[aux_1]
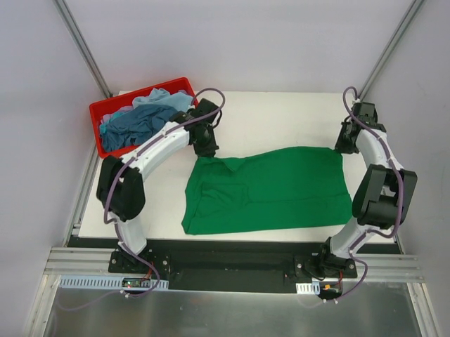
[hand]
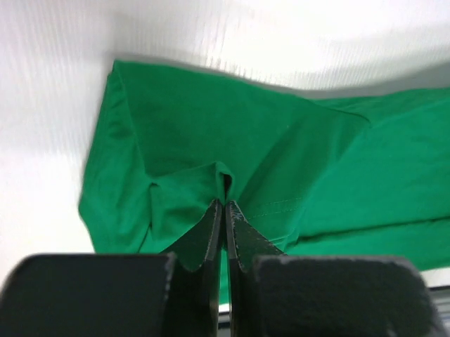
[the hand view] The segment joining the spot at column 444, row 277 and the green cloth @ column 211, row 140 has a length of 50 centimetres.
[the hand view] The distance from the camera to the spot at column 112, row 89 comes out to 21 centimetres.
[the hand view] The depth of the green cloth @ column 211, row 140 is 25 centimetres.
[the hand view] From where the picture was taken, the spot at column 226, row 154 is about 25 centimetres away.
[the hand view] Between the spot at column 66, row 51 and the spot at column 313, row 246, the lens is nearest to the spot at column 66, row 51.
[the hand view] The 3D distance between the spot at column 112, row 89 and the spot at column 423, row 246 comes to 45 centimetres.
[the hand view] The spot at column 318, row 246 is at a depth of 34 centimetres.
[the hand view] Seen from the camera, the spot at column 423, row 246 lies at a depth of 39 centimetres.
